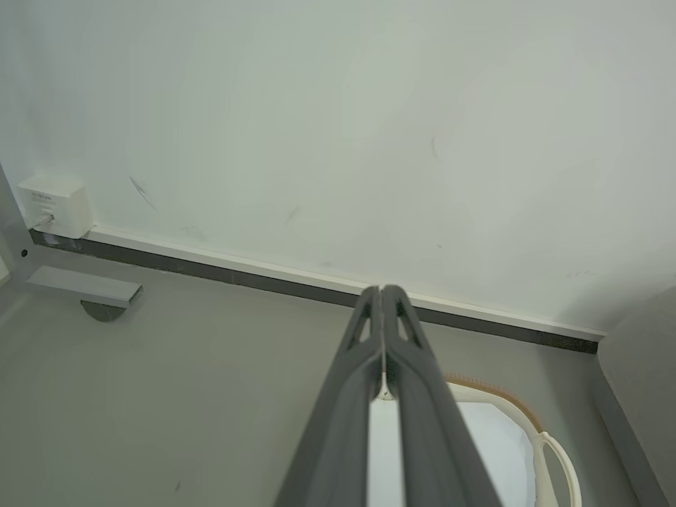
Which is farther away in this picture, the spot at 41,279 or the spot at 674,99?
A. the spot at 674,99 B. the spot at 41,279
B. the spot at 41,279
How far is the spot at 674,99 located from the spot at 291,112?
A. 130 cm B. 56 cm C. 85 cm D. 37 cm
B. 56 cm
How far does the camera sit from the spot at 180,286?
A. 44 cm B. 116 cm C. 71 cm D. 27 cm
C. 71 cm
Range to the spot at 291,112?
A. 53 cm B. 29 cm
A. 53 cm
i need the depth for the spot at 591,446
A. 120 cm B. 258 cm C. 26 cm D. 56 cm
D. 56 cm
